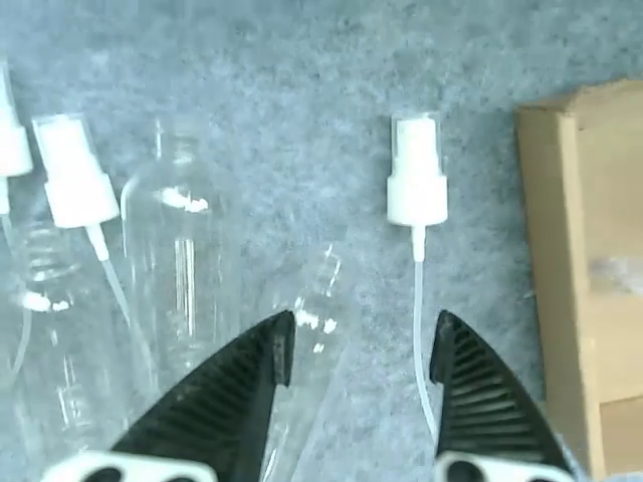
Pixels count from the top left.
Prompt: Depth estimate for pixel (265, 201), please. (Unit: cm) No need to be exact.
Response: 19 centimetres

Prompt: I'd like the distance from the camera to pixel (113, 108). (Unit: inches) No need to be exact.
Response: 7 inches

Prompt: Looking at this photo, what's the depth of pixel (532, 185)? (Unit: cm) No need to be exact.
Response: 17 centimetres

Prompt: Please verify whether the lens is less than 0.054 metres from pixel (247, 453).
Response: No

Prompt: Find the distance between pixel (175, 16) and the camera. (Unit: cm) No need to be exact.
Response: 16 centimetres

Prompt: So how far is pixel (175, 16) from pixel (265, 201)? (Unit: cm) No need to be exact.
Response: 7 centimetres

